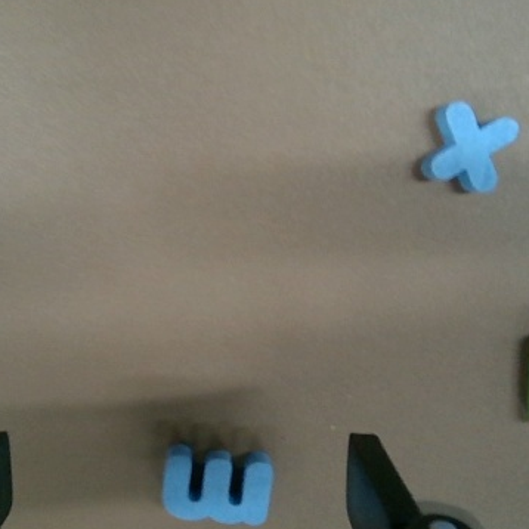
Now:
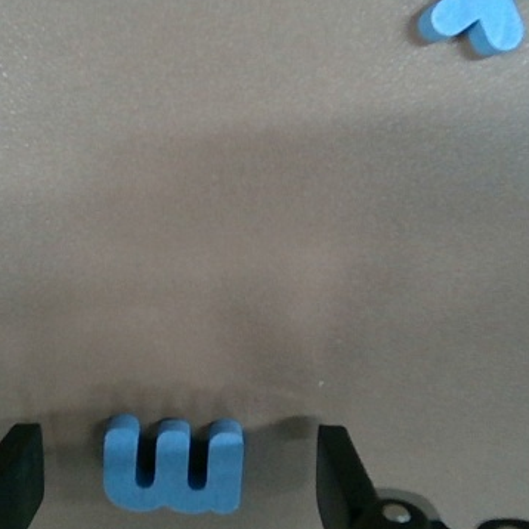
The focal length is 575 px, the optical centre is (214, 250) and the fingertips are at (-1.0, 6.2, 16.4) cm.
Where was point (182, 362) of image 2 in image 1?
[228, 406]
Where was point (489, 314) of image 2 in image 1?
[464, 380]
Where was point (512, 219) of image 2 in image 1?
[483, 310]
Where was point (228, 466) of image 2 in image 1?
[259, 488]
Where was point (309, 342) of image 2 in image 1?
[325, 395]
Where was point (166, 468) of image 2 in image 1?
[212, 487]
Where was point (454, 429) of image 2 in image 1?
[433, 467]
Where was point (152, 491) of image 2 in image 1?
[200, 504]
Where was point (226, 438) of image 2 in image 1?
[260, 466]
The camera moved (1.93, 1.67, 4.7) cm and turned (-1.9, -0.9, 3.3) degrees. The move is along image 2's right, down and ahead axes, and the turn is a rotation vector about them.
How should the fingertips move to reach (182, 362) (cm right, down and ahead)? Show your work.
Match in image 1: (228, 406)
Lens distortion: small
Corrected for the turn = (228, 406) rotated by (1.9, 0.9, -3.3) degrees = (245, 384)
Parallax in x = 245 - 182 = 63 px
Pixels from centre = 245 - 214 = 31 px
Depth = (focal length × move right - pixels from centre × move ahead) / parallax = (575 × 1.93 - 31 × 4.7) / 63 = (1109.75 - 145.7) / 63 = 964.05 / 63 = 15.3 cm
Right of the camera = (x - centre x) × depth / focal length = (182 - 214) × 15.3 / 575 = -0.9 cm
Down from the camera = (y - centre y) × depth / focal length = (362 - 250) × 15.3 / 575 = 3.0 cm
Offset = (right, down, depth) - fingertips = (-0.9, 3.0, 15.3) - (-1.0, 6.2, 16.4) = (0.1, -3.2, -1.1) cm
Between the fingers? no
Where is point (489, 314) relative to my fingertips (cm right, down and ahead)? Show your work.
Match in image 1: (464, 380)
Lens distortion: small
Corrected for the turn = (464, 380) rotated by (1.9, 0.9, -3.3) degrees = (480, 346)
Parallax in y = 346 - 314 = 32 px
Pixels from centre = 346 - 250 = 96 px
Depth = (focal length × move down - pixels from centre × move ahead) / parallax = (575 × 1.67 - 96 × 4.7) / 32 = (960.25 - 451.2) / 32 = 509.05 / 32 = 15.9 cm
Right of the camera = (x - centre x) × depth / focal length = (489 - 214) × 15.9 / 575 = 7.6 cm
Down from the camera = (y - centre y) × depth / focal length = (314 - 250) × 15.9 / 575 = 1.8 cm
Offset = (right, down, depth) - fingertips = (7.6, 1.8, 15.9) - (-1.0, 6.2, 16.4) = (8.6, -4.4, -0.5) cm
Between the fingers? no
